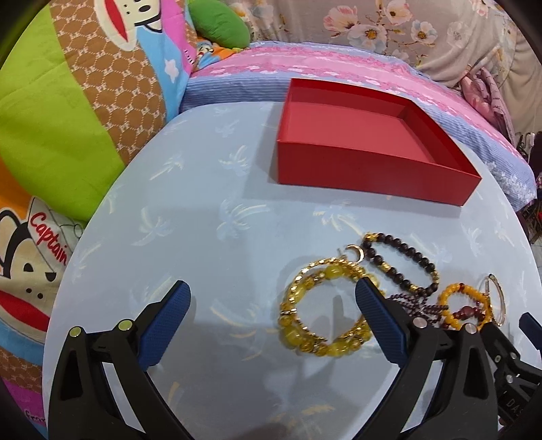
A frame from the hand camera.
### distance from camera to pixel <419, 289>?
Approx. 4.9 inches

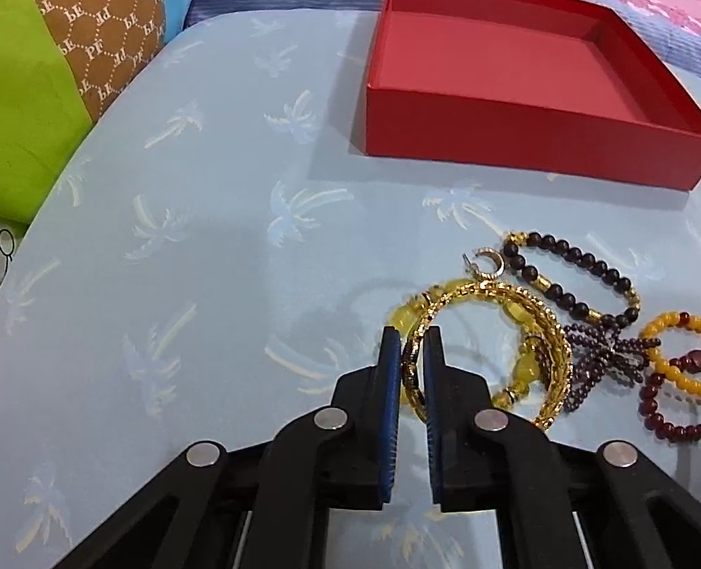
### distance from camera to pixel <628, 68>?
Approx. 11.3 inches

